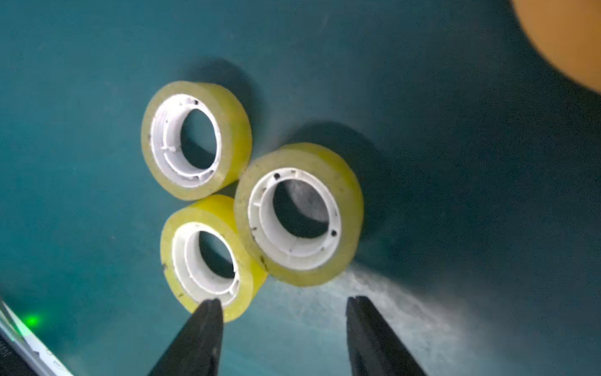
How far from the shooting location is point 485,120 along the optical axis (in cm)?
9.7

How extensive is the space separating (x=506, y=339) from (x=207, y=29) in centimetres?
16.0

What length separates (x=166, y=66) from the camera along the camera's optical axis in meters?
0.124

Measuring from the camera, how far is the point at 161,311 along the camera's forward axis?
6.24 inches

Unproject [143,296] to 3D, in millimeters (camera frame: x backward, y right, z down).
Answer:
(-160, -92, 58)

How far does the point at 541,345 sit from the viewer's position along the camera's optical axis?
0.108 metres

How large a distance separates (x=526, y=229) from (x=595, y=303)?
2.8cm

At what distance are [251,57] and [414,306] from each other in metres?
0.113

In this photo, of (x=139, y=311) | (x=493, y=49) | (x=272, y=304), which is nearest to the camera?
(x=493, y=49)

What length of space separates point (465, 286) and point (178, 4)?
15.7 centimetres

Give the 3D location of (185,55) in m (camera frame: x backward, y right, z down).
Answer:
(-0.120, -0.052, -0.056)

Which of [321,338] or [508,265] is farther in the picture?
[321,338]

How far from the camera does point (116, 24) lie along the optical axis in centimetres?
12.6

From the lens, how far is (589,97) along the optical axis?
8.9cm

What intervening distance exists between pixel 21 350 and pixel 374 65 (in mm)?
314

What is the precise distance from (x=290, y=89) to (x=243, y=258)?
0.218 ft

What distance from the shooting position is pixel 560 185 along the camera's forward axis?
96 mm

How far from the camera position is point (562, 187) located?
96mm

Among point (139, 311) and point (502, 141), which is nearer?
point (502, 141)

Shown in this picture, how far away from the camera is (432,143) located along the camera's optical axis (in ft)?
0.335

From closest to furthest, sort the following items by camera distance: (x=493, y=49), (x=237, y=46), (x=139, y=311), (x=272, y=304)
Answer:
1. (x=493, y=49)
2. (x=237, y=46)
3. (x=272, y=304)
4. (x=139, y=311)

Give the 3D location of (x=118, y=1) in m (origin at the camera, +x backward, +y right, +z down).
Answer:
(-0.123, -0.089, -0.085)
